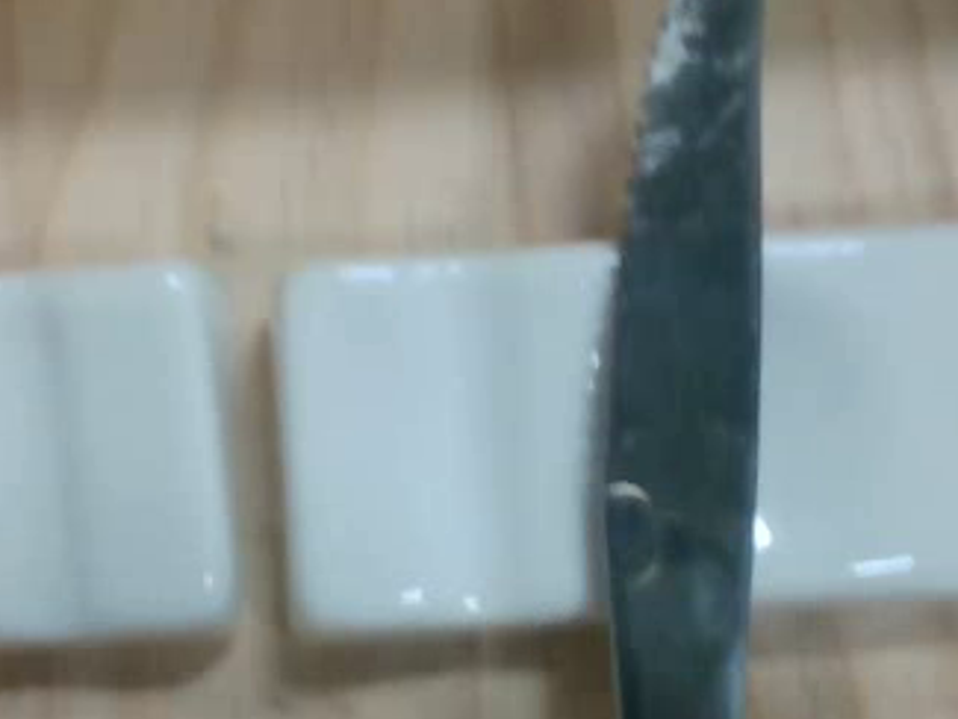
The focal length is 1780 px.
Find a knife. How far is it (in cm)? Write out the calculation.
Pixel: (682, 325)
Endpoints: (604, 475), (755, 479)
Size in the image = √((755 − 604)² + (479 − 475)²) = 151 px
True size ≈ 1.8 cm
Depth = focal length × true size / size in the image = 1780 × 1.8 / 151 = 21.2 cm
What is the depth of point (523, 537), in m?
0.213
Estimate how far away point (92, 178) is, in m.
0.235
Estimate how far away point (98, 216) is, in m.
0.234
